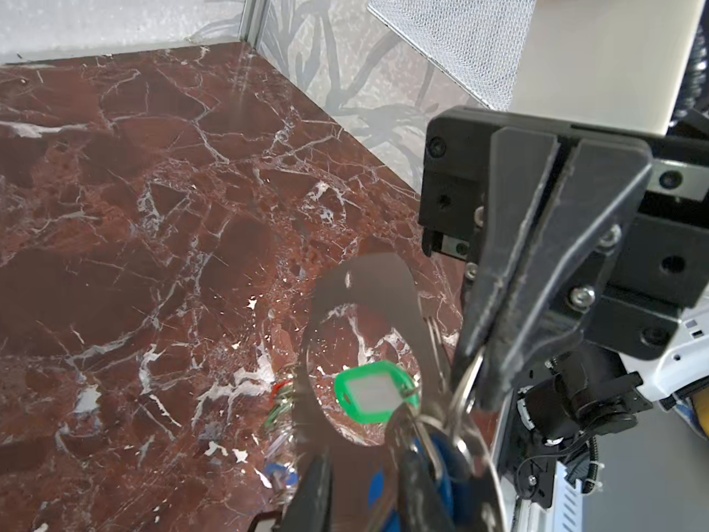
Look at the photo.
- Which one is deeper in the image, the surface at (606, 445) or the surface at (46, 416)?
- The surface at (606, 445).
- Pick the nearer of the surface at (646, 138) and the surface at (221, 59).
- The surface at (646, 138).
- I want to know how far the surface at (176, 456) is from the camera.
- 29.6 cm.
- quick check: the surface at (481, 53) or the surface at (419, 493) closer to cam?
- The surface at (419, 493).
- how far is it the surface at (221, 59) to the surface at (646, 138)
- 69.7 cm.
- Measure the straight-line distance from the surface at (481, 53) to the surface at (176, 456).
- 64.6 cm.
